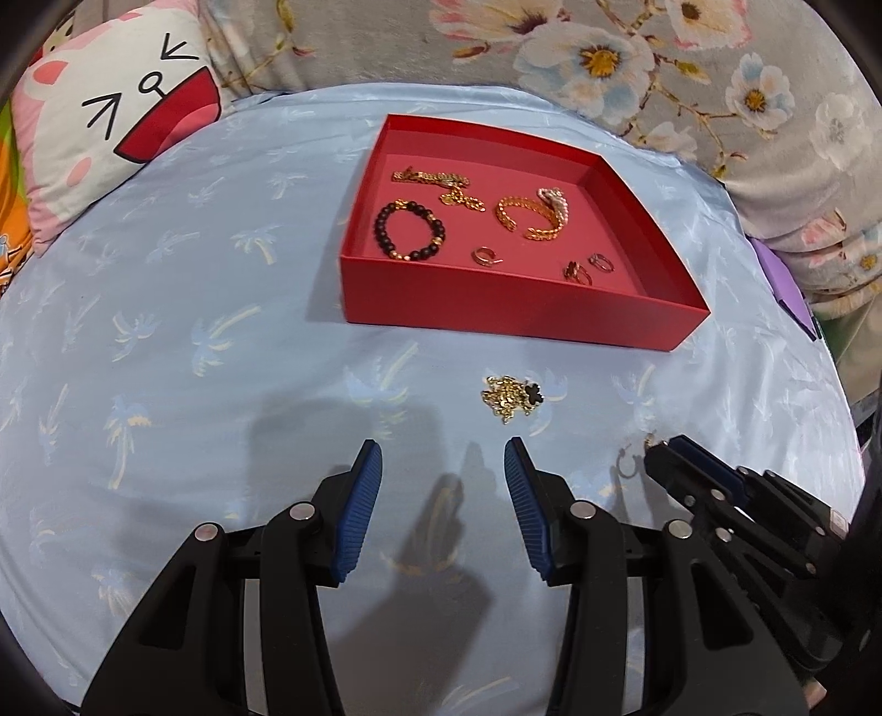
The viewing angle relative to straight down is 34 degrees.
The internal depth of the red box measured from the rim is 47 mm.
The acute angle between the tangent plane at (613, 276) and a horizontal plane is 2 degrees.
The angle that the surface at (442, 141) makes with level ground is 84 degrees.
